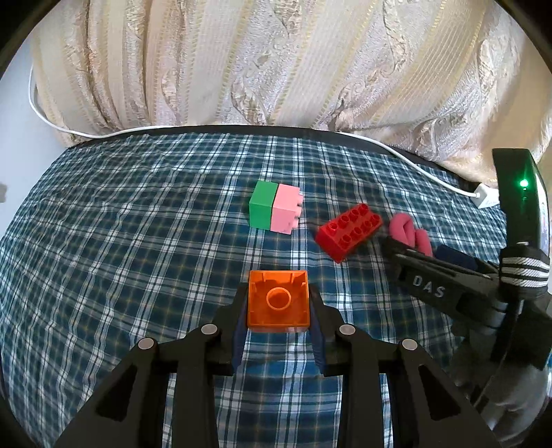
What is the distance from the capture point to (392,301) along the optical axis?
0.156m

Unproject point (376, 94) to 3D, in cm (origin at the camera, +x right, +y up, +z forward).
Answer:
(15.7, 22.0, 25.5)

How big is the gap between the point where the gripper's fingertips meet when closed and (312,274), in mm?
47

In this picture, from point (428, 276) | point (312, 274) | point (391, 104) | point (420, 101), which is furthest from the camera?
point (391, 104)

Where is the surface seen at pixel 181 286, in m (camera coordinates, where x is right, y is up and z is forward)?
(-0.075, -0.042, 0.151)

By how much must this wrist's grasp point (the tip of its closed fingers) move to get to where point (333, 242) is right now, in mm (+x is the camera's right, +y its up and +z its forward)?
(47, 27, 39)

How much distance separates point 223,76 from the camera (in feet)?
0.826

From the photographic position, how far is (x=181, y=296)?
146mm

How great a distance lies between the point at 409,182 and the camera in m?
0.276

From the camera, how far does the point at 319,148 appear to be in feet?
0.979

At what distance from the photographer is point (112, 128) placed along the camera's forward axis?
29.9 cm

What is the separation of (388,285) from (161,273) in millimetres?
195

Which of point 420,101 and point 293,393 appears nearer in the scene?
point 293,393

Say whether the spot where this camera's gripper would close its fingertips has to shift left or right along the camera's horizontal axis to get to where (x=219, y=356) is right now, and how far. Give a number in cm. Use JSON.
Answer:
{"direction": "left", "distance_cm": 2.0}

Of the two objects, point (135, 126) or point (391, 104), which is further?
point (135, 126)

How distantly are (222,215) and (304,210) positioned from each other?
81 mm

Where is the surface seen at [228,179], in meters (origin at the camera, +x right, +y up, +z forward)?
(-0.055, 0.062, 0.234)

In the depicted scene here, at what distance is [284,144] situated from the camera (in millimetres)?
298

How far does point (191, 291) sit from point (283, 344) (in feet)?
0.259

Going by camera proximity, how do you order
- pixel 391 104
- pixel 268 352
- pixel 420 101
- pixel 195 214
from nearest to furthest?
pixel 268 352, pixel 195 214, pixel 420 101, pixel 391 104

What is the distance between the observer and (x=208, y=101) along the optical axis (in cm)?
29.2

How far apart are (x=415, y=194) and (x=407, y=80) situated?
185 mm

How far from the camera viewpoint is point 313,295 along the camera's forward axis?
104mm

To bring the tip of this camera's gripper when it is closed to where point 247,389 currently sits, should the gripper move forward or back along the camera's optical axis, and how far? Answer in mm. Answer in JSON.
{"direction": "back", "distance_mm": 22}

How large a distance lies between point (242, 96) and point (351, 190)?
22.8 centimetres

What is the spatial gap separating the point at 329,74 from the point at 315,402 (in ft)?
1.246
